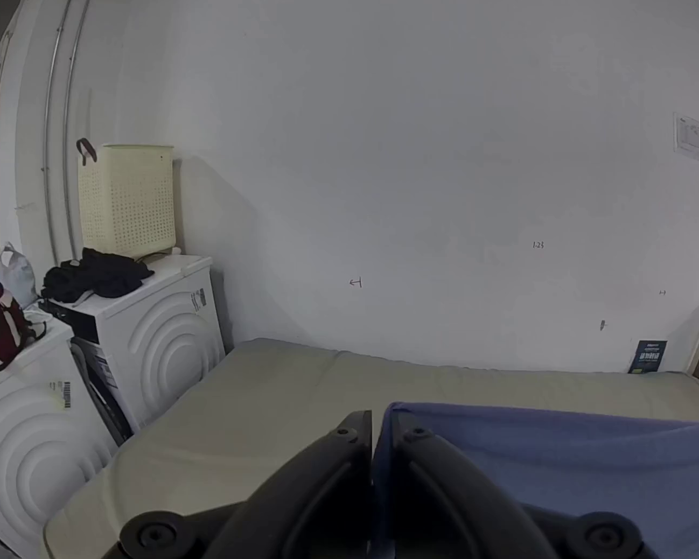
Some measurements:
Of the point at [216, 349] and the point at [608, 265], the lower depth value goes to the point at [608, 265].
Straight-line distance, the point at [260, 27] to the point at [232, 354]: 133.2 cm.
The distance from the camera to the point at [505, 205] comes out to 90.7 cm.
